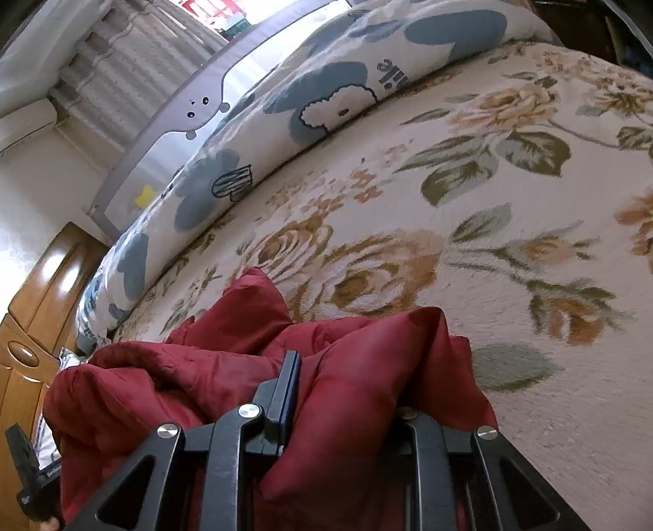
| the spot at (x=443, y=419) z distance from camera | 9.4 cm |
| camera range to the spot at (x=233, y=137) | 54.3 cm |
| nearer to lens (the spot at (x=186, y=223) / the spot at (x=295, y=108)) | the spot at (x=295, y=108) |
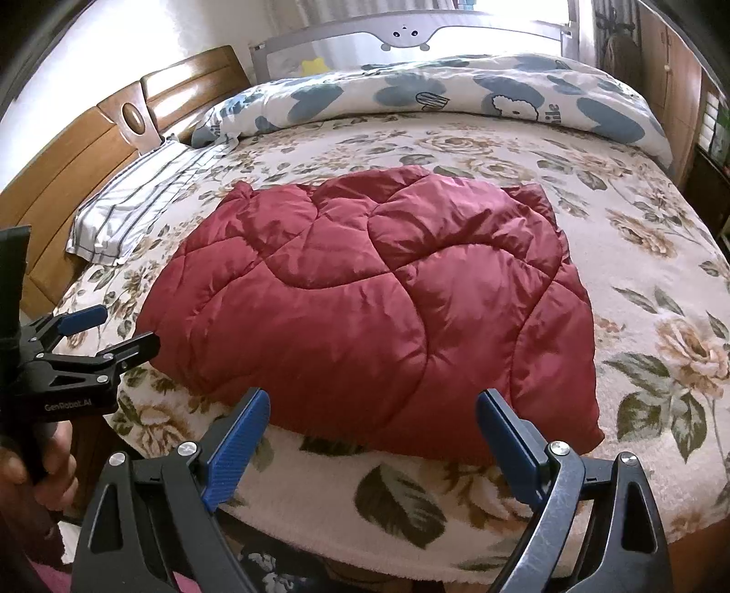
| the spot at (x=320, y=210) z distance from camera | 29.8 cm |
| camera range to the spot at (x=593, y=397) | 15.5 cm |
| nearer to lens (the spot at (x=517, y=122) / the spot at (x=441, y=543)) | the spot at (x=441, y=543) |
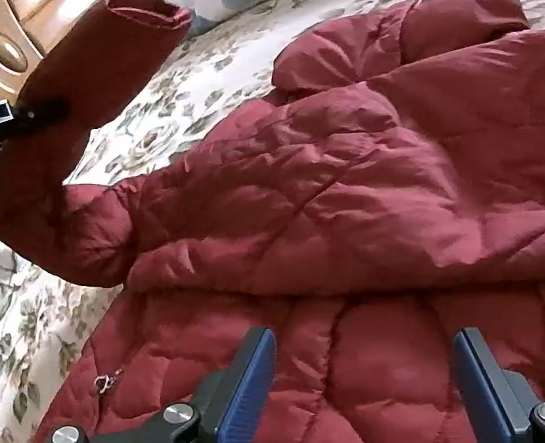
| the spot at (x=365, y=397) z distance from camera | 17.5 cm |
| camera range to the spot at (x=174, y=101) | 72.0 cm |
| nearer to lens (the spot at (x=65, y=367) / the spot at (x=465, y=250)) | the spot at (x=465, y=250) |
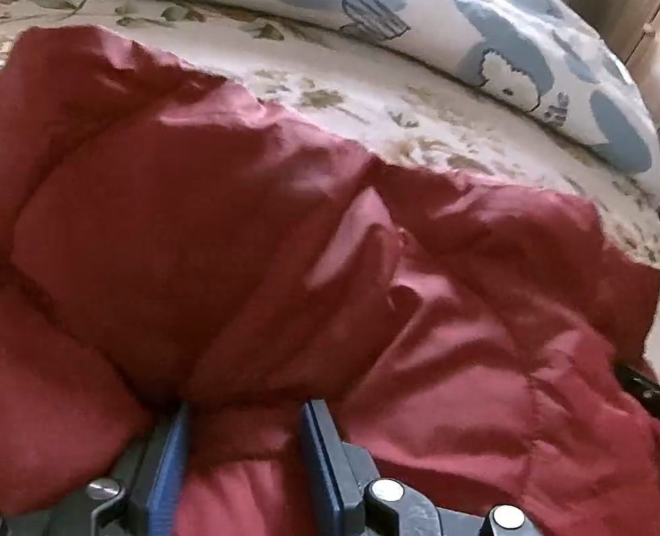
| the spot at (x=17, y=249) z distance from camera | 8.9 cm |
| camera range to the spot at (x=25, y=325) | 8.7 cm |
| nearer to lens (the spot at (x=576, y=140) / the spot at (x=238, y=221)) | the spot at (x=238, y=221) |
